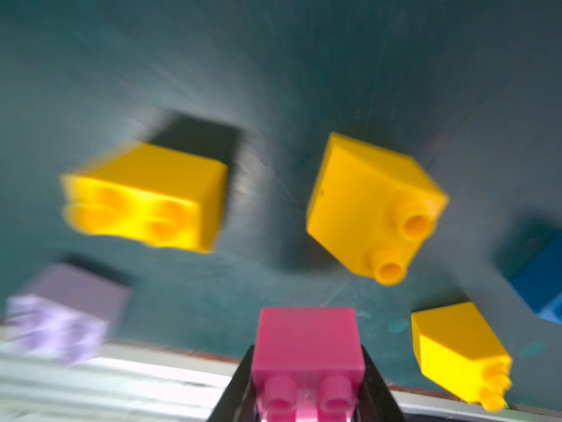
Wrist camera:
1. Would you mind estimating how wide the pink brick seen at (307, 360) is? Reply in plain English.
Around 3.3 cm, I'd say.
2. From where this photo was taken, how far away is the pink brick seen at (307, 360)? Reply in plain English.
Approximately 7.3 cm.
